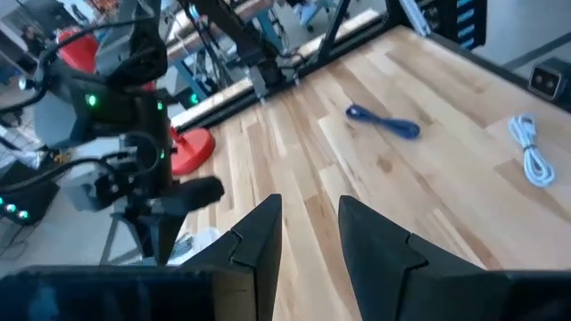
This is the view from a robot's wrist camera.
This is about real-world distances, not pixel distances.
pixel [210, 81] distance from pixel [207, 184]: 174.9 centimeters
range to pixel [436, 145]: 48.0 centimeters
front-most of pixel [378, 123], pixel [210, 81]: pixel [378, 123]
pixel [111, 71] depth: 31.7 centimeters
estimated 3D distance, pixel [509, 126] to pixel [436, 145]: 10.4 centimeters
